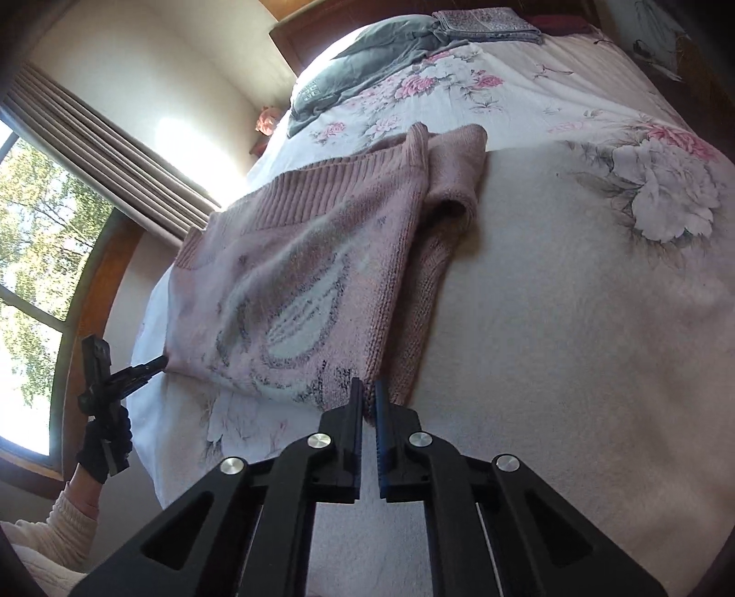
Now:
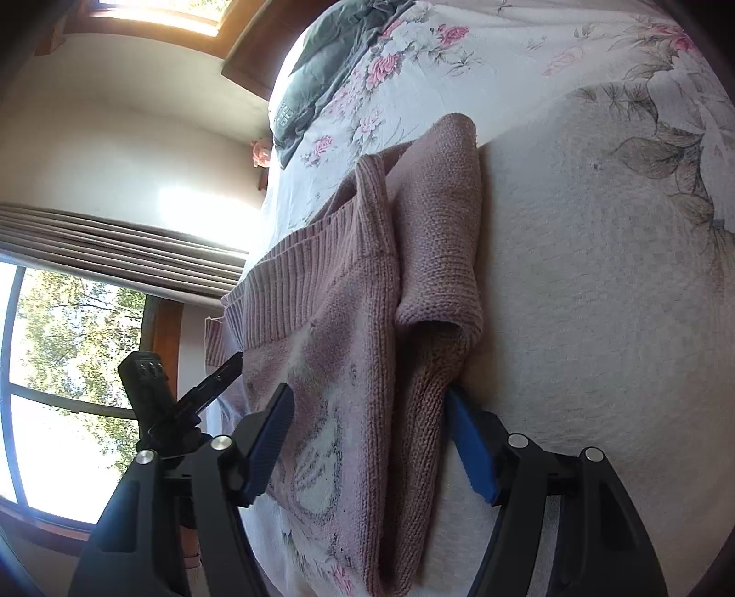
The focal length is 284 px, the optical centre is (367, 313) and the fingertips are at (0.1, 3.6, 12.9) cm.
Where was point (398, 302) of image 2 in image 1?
[427, 191]
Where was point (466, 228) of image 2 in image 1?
[472, 177]
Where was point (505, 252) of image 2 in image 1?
[491, 197]
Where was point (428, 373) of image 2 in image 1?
[438, 238]
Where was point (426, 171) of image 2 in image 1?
[452, 146]
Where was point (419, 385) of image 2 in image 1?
[431, 244]
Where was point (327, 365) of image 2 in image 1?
[350, 224]
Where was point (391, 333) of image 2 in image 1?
[420, 206]
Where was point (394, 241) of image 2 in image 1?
[428, 167]
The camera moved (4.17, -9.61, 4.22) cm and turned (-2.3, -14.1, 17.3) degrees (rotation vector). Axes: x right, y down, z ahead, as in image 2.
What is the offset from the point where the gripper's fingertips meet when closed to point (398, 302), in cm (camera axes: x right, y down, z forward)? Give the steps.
Match in image 1: (427, 191)
Lens distortion: too large to triangulate
Estimated depth ~ 11.8 cm
Right of the camera = (x - centre x) * depth / focal length = (398 - 367) * 11.8 / 284 = 1.3 cm
Down from the camera = (y - centre y) * depth / focal length = (302 - 313) * 11.8 / 284 = -0.5 cm
From the fingertips = (right, down, depth) - fingertips = (1.3, -0.5, 11.8) - (0.1, 3.6, 12.9) = (1.2, -4.1, -1.1) cm
Between the fingers? no
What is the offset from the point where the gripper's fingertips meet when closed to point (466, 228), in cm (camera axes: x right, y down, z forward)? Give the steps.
Match in image 1: (472, 177)
Lens distortion: too large to triangulate
Estimated depth ~ 12.0 cm
Right of the camera ~ 4.6 cm
Down from the camera ~ -3.9 cm
From the fingertips = (right, down, depth) - fingertips = (4.6, -3.9, 12.0) - (0.1, 3.6, 12.9) = (4.5, -7.5, -0.9) cm
Between the fingers? no
